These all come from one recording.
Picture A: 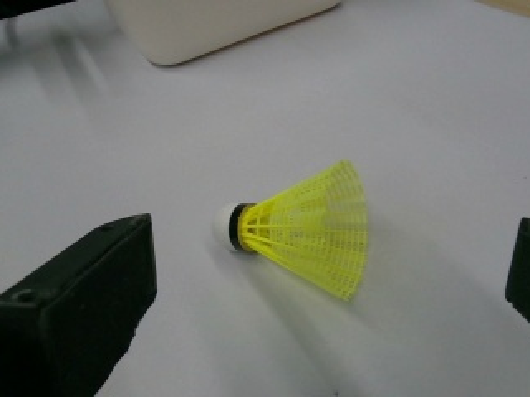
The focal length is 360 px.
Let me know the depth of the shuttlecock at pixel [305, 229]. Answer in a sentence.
From where the picture was taken, the shuttlecock at pixel [305, 229] is about 154 mm away.
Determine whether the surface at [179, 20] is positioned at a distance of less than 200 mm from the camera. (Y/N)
N.
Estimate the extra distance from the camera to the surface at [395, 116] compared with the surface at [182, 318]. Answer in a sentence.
The surface at [395, 116] sits deeper in the scene than the surface at [182, 318], by 79 mm.
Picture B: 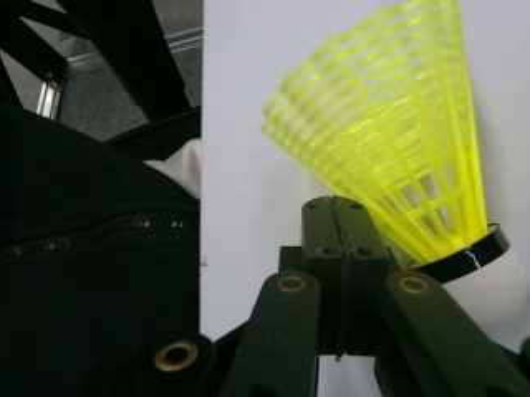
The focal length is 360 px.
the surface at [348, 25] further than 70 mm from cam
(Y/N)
Y.
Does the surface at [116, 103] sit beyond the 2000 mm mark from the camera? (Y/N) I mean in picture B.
N.
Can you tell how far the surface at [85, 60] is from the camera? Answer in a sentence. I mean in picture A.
The surface at [85, 60] sits 401 mm from the camera.
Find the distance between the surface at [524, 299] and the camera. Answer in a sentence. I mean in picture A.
Seen from the camera, the surface at [524, 299] lies at a depth of 75 mm.
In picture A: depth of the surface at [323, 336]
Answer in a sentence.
Seen from the camera, the surface at [323, 336] lies at a depth of 168 mm.
